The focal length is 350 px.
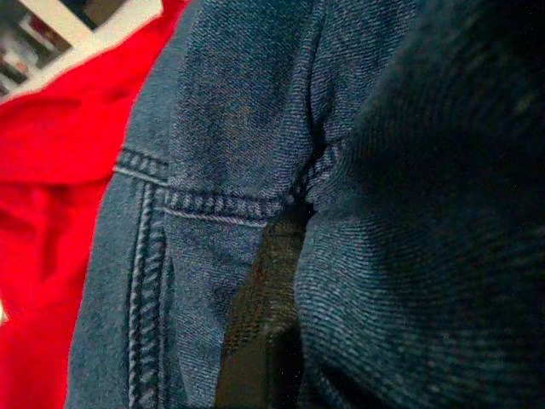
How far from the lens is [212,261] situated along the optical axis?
10.0 centimetres

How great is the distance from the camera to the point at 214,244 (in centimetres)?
10.2

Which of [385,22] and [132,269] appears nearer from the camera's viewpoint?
[385,22]

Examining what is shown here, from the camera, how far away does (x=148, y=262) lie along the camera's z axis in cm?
11.6

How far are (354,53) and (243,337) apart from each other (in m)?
0.066

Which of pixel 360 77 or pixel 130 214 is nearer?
pixel 360 77

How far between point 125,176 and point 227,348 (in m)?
0.089

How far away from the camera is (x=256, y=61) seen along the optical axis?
93 mm

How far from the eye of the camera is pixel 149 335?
10.9 centimetres

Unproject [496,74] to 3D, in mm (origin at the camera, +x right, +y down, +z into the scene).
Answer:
(40, -24, 63)

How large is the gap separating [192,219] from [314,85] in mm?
51

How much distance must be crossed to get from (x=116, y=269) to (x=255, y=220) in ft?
0.185

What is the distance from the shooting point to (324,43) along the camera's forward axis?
85mm

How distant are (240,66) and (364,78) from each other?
3.4 centimetres

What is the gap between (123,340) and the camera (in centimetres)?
10.9

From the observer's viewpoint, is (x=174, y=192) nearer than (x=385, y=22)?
No

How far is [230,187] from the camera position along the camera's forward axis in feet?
0.335

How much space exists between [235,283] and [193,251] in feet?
0.053

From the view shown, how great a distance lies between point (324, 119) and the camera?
0.295 ft

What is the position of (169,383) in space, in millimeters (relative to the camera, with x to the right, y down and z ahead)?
(-33, 55, 107)

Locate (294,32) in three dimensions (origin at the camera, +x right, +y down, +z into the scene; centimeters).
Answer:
(0.5, -4.4, 8.9)
